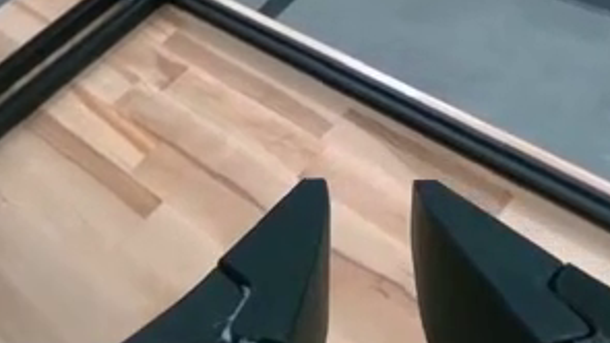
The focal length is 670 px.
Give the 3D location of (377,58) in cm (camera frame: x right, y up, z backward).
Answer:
(20.3, 31.7, -186.1)

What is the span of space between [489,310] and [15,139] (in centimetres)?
69.5

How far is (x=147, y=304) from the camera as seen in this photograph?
559 millimetres

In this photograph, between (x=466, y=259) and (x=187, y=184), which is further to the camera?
(x=187, y=184)

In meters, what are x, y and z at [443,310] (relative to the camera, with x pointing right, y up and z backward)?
(0.018, -0.018, -0.091)

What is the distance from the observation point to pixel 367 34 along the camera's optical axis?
6.302 feet

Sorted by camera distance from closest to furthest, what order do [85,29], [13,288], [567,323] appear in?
[567,323] < [13,288] < [85,29]

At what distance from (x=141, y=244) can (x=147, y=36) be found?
266mm

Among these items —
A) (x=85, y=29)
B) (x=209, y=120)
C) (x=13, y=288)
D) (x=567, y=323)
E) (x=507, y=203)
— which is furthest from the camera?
(x=85, y=29)

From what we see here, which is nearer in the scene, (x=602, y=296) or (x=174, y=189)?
(x=602, y=296)

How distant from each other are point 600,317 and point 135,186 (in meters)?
0.593

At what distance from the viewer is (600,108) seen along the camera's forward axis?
163.9 cm

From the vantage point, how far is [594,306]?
0.219 ft

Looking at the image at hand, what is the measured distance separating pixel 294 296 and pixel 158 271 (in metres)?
0.525

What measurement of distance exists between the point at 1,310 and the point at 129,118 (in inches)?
8.31

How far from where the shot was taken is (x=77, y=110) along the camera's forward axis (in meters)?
0.699

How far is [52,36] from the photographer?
2.429ft

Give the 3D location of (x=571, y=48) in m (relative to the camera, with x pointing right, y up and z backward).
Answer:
(0.714, 0.329, -1.757)

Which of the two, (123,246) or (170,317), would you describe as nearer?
(170,317)

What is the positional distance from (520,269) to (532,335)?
1.3cm

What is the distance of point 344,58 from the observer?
65.8 centimetres

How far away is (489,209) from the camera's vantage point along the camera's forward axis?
0.550 metres

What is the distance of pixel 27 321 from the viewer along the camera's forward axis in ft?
1.873
